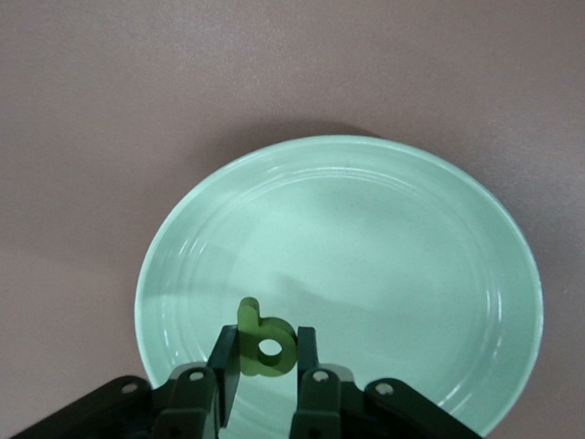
- What is the depth value of the point at x=539, y=174 in cm? Round it. Write numbers in words.
- eighteen centimetres
- Which is nearer in depth, the point at x=450, y=81 or the point at x=294, y=295?
- the point at x=450, y=81
- Report the point-to-point distance between the point at x=555, y=91 and the point at x=294, y=295. Answer in cm. Round it. Write numbers in words.
- sixteen centimetres
- Need depth of the point at x=35, y=352 from the camera. Answer in cm. Round it. Write numbers in words.
- twenty-three centimetres
- The point at x=276, y=311 and the point at x=138, y=22: which one is nearer to the camera?
- the point at x=138, y=22
- Estimate the distance between the camera and the point at x=555, y=91. Answer in cm. Round it. Write numbers in words.
- seventeen centimetres
